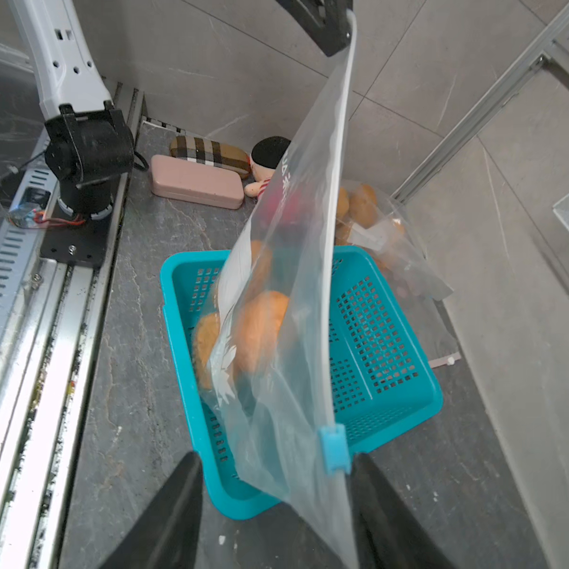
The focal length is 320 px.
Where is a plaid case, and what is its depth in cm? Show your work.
Pixel: (209, 150)
Endpoints: (171, 140), (251, 167)
Size in pixels = √((251 − 171)² + (167 − 140)²) = 84 px
True size ≈ 15.3 cm
Distance = focal length × true size / size in pixels = 320 × 15.3 / 84 = 58.3 cm
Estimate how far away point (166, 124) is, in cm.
66.3
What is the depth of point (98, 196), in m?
0.44
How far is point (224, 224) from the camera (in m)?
0.57
